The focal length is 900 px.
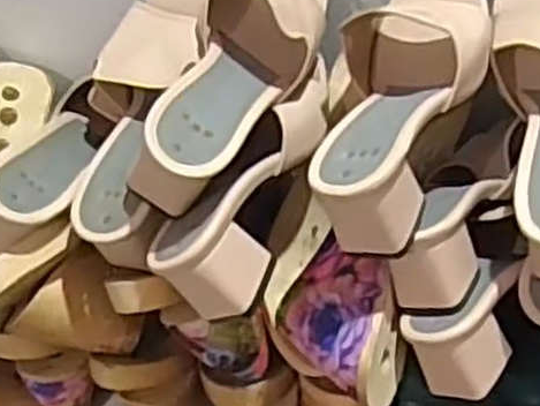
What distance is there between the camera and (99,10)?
73.8cm

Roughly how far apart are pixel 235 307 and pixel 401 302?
11.4cm

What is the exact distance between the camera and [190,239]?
0.56m

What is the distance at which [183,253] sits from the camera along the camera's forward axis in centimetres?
55.3

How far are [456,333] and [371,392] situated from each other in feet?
0.22

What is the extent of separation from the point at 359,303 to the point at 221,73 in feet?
0.58

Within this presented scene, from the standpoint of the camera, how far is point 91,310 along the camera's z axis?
0.65 meters

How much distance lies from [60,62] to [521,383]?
1.497ft

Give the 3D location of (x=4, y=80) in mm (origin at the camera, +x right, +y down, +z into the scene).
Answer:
(-221, -102, 755)

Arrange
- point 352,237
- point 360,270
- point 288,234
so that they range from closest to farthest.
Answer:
point 352,237
point 360,270
point 288,234

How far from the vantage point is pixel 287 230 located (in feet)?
2.22

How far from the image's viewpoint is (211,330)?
618 mm

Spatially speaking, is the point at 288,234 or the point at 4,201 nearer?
the point at 4,201

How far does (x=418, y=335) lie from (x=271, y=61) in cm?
21.1

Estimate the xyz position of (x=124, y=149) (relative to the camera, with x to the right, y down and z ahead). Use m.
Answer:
(-0.099, -0.036, 0.619)

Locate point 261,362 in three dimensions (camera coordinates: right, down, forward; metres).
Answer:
(-0.006, 0.117, 0.659)

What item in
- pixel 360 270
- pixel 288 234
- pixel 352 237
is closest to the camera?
pixel 352 237

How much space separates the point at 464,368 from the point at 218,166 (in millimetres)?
204

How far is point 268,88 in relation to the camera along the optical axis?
60.7 centimetres

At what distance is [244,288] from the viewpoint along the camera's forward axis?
1.841ft

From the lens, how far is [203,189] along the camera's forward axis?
582mm
